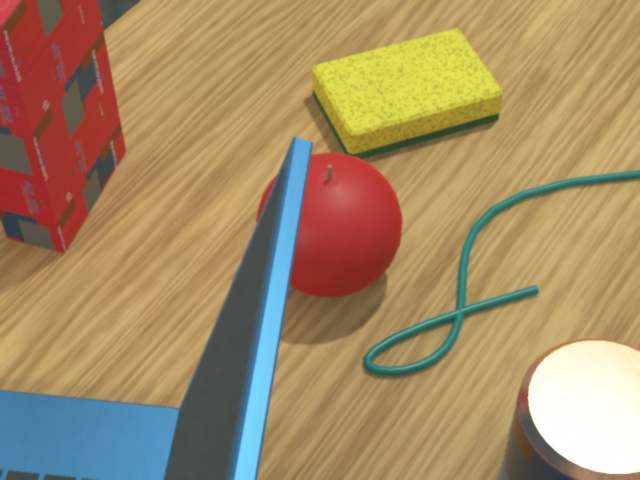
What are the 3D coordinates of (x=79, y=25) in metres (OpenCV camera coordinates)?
(-0.132, -0.118, 0.635)

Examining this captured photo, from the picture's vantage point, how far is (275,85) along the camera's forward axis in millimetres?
784

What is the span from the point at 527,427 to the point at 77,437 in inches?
9.43

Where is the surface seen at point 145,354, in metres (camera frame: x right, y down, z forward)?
(-0.097, 0.064, 0.645)

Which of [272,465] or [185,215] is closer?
[272,465]

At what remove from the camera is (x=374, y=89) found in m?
0.74

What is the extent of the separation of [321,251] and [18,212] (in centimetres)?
18.6

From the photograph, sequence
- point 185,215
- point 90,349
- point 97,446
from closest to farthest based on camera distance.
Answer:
point 97,446 → point 90,349 → point 185,215

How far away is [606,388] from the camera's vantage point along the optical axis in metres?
0.50

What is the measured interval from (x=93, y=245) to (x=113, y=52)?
0.17m

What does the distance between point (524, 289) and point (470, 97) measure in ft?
0.46

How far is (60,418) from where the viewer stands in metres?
0.60

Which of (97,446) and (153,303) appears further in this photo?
(153,303)

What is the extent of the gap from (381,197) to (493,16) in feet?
0.85

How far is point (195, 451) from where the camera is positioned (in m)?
0.47

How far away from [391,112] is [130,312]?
8.16 inches

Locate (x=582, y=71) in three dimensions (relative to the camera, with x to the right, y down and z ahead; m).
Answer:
(0.180, -0.115, 0.792)

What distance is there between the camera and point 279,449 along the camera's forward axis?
0.61m

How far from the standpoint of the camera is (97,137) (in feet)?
2.28

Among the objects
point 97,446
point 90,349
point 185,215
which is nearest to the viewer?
point 97,446

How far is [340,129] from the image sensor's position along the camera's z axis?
735 millimetres

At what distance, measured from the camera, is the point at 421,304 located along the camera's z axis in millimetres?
666

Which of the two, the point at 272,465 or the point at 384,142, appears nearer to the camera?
the point at 272,465
